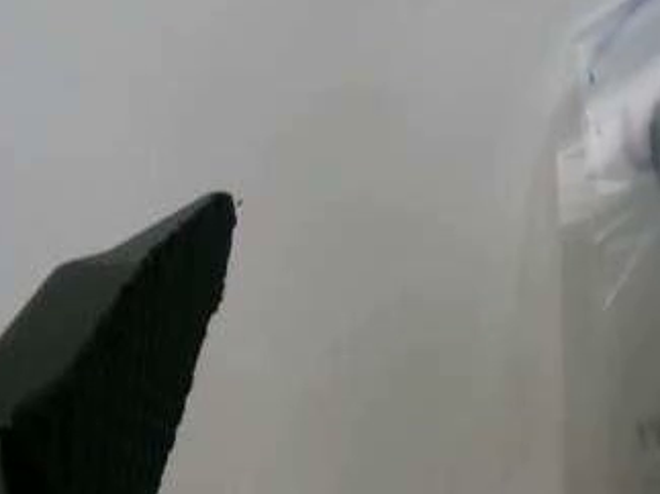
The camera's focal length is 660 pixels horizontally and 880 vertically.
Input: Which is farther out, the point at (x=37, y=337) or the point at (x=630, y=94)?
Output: The point at (x=630, y=94)
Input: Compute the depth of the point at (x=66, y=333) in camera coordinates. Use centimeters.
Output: ~9.2 centimetres
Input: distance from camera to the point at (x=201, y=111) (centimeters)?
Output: ~41.4 centimetres
